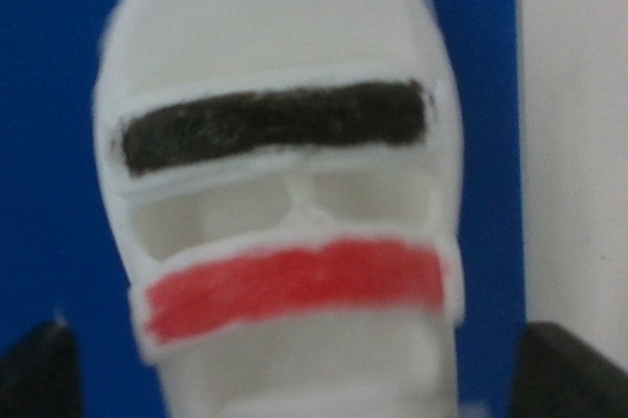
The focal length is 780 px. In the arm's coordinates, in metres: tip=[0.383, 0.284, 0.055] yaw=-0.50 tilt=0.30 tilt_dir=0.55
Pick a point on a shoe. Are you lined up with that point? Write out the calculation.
Shoe: at (284, 232)
Where the gripper would land: (294, 385)
Offset right in the image ≈ -0.007 m
Offset up in the image ≈ 0.027 m
Image right, in the arm's axes = (cos(yaw), sin(yaw)) = (cos(-0.50), sin(-0.50)) = (0.878, -0.479)
Image up, in the arm's axes = (-sin(yaw), cos(yaw)) = (0.479, 0.878)
Move = offset right × image right + offset up × image up = -0.007 × (0.878, -0.479) + 0.027 × (0.479, 0.878) = (0.007, 0.027) m
Target = tip + move = (0.383, 0.284) + (0.007, 0.027) = (0.390, 0.311) m
Distance to move = √(0.007² + 0.027²) = 0.028 m
Lined up (within 0.02 m)? 0.028 ≥ 0.02, so no
